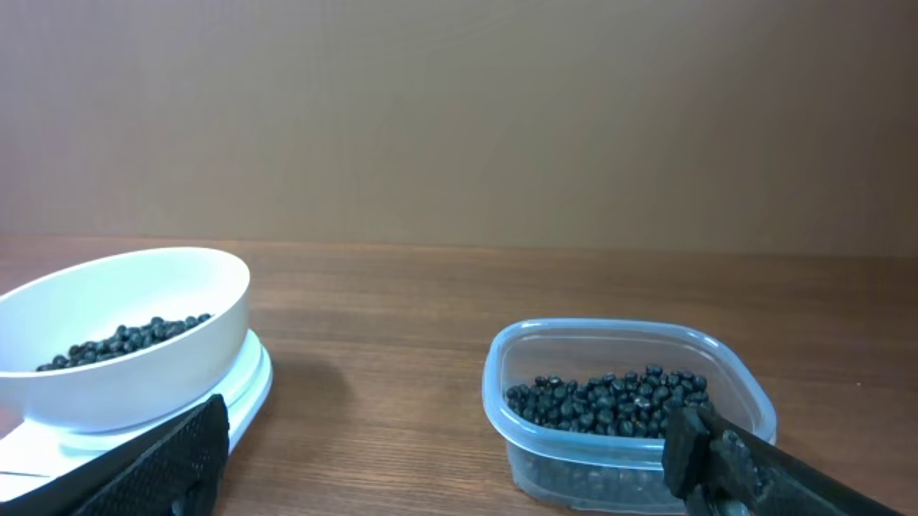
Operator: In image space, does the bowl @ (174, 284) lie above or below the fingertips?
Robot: The bowl @ (174, 284) appears above the fingertips in the frame.
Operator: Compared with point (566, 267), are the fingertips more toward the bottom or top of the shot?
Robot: The fingertips are closer to the bottom edge than point (566, 267).
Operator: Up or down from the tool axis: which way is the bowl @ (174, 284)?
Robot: In the gripper's own frame, pointing straight at the bowl @ (174, 284) requires the gripper to move down.
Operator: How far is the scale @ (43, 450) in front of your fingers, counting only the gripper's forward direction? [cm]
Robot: Around 14.4 cm forward.
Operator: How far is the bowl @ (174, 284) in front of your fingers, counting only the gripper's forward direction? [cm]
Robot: Around 27.1 cm forward.
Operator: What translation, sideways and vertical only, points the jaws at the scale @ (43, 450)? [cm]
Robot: 26.4 cm left and 16.5 cm down should do it.
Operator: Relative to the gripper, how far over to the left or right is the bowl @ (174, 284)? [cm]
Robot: Roughly 23.8 cm left for the bowl @ (174, 284).
